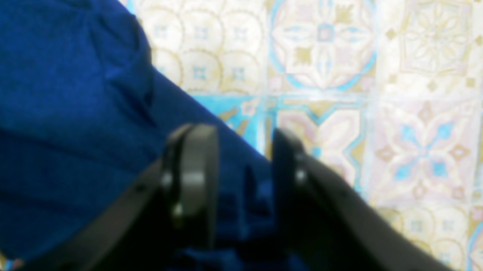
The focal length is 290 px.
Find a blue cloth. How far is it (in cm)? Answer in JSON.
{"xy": [39, 107], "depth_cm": 17.8}
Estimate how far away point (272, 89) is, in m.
0.221
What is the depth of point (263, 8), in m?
0.214
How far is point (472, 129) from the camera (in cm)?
24.2
